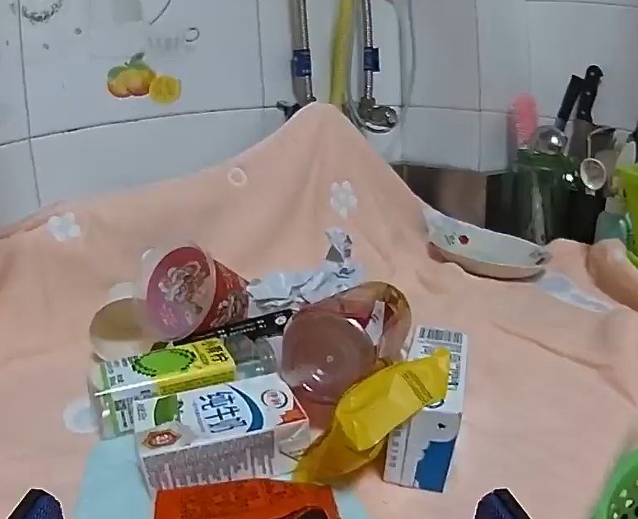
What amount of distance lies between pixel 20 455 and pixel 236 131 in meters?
0.491

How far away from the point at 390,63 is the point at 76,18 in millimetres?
541

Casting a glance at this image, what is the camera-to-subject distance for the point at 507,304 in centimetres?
57.0

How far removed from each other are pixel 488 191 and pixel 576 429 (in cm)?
53.8

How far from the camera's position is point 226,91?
2.117 feet

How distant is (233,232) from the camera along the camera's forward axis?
0.626 meters

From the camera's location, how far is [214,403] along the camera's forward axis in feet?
1.059

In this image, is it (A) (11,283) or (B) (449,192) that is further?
(B) (449,192)

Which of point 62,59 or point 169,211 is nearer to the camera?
point 62,59

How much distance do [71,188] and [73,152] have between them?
0.041 m

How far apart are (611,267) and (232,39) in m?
0.586

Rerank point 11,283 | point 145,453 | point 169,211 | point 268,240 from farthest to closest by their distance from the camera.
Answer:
point 268,240
point 169,211
point 11,283
point 145,453

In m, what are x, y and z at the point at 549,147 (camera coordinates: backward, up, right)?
(-0.772, 0.197, 0.381)

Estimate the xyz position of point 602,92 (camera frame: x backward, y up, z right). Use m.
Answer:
(-0.833, 0.341, 0.542)

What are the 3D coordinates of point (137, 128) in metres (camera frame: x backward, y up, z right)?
(-0.566, 0.163, -0.211)

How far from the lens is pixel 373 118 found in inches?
31.21

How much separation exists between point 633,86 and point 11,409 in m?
1.061

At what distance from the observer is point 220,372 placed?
362 mm

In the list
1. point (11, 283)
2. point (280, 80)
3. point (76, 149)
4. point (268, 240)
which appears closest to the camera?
point (11, 283)

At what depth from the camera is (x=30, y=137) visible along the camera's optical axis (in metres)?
0.476

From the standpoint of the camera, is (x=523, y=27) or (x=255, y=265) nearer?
(x=255, y=265)

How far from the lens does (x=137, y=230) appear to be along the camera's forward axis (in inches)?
21.69

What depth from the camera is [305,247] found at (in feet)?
2.120
